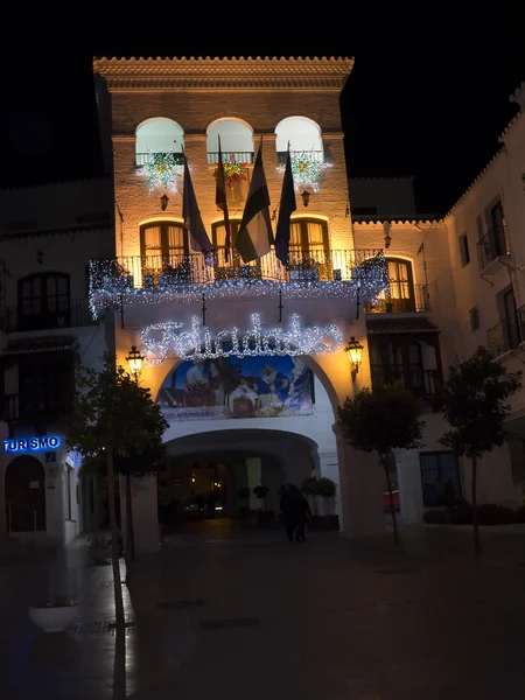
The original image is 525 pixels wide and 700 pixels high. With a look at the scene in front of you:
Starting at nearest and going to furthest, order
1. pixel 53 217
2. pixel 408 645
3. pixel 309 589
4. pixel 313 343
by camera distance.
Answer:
pixel 408 645 → pixel 309 589 → pixel 313 343 → pixel 53 217

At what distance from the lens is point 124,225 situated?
2503cm

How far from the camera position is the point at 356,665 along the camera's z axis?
7078mm

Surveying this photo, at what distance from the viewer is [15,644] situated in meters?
8.96

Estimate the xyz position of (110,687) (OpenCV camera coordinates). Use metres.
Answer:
(-1.26, 2.79, 6.79)

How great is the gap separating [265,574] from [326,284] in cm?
1084

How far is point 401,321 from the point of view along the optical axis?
28.4 meters

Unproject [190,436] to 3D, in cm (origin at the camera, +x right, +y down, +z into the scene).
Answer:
(-288, 349, 3300)

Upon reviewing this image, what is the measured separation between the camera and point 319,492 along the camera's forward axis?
29.9 meters

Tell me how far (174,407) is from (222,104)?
422 inches

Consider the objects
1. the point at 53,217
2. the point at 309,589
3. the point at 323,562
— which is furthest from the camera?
the point at 53,217

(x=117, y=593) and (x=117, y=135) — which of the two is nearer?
(x=117, y=593)

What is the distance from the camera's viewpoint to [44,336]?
2933 cm

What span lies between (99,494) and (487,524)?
22.8 metres

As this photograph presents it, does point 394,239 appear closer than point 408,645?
No

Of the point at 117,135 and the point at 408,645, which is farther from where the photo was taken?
the point at 117,135

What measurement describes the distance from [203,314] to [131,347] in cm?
229

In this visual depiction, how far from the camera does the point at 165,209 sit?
25.2m

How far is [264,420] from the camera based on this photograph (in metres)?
30.5

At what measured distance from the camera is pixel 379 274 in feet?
78.9

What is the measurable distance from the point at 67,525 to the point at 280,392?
936cm

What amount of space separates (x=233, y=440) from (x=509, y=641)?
28.9m

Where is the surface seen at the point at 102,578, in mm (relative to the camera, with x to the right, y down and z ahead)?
(-3165, 4500, 16219)
